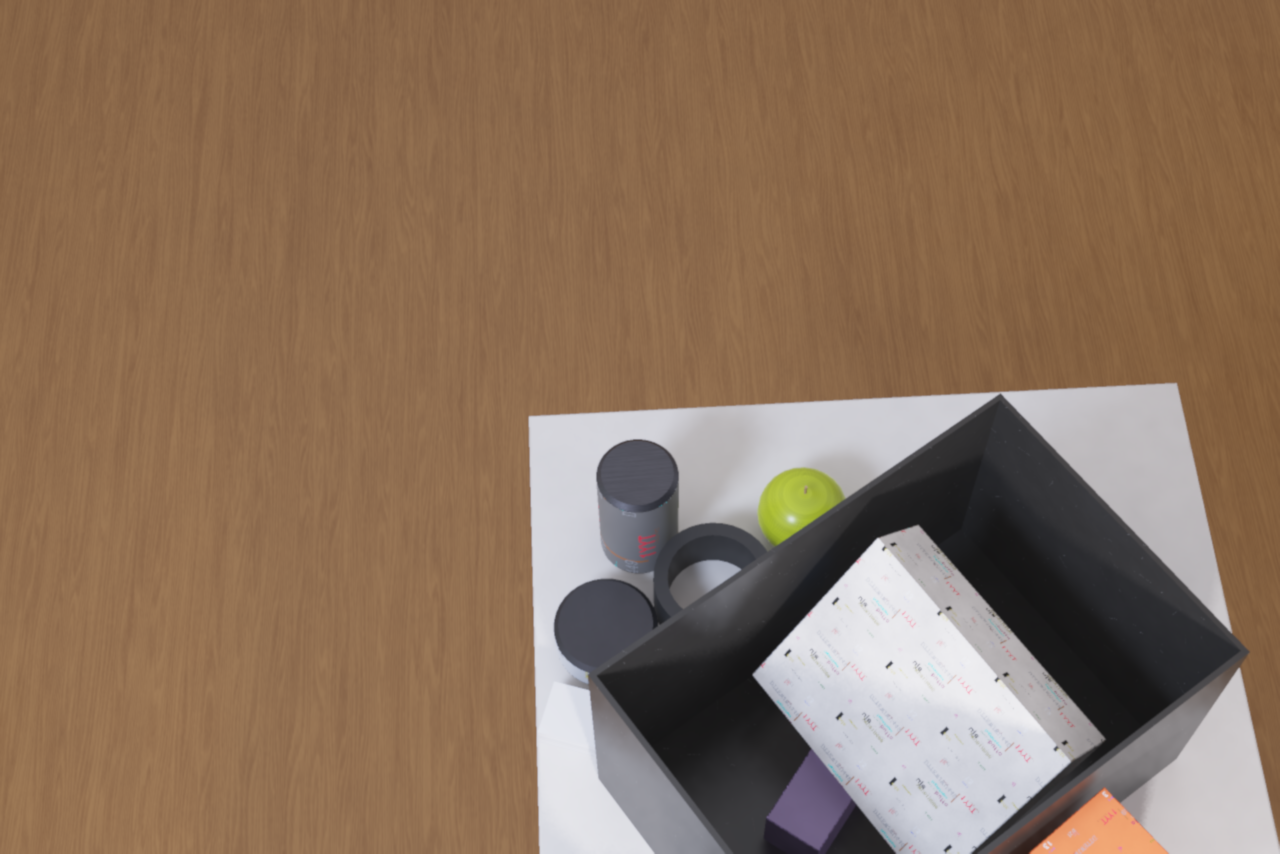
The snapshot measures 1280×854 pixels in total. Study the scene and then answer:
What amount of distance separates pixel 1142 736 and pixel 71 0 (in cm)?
215.3

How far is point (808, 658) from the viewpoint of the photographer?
1.418 metres

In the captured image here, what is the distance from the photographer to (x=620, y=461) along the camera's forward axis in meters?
1.505

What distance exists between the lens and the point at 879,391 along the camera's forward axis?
250.0 centimetres

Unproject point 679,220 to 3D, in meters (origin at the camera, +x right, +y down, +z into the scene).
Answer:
(0.055, -0.289, 2.641)

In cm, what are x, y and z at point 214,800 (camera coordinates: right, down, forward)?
(-50.4, 44.2, 223.8)

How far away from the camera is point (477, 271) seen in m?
2.604

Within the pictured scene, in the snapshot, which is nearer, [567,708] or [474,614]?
[567,708]

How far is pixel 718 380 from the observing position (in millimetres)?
2512

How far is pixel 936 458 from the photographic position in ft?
4.670

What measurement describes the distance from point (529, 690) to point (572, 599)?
783 millimetres

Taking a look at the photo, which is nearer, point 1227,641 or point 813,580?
point 1227,641

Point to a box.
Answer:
(925, 701)

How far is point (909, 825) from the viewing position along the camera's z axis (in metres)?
1.382

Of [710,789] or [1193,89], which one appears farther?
[1193,89]

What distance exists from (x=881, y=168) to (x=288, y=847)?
4.053 feet

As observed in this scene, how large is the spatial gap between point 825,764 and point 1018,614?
0.809 feet

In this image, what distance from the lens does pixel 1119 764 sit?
1.322 m
